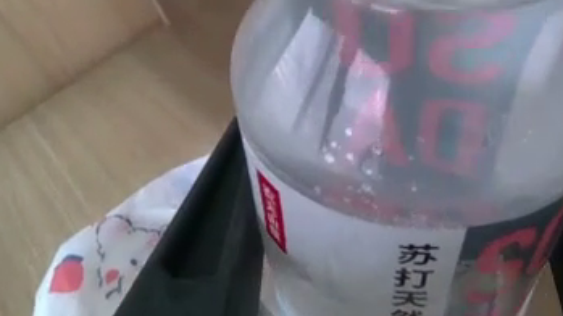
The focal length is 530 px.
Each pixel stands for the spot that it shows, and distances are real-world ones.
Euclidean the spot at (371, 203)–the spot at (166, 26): 66 cm
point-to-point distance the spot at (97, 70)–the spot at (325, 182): 65 cm
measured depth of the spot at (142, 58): 66 cm
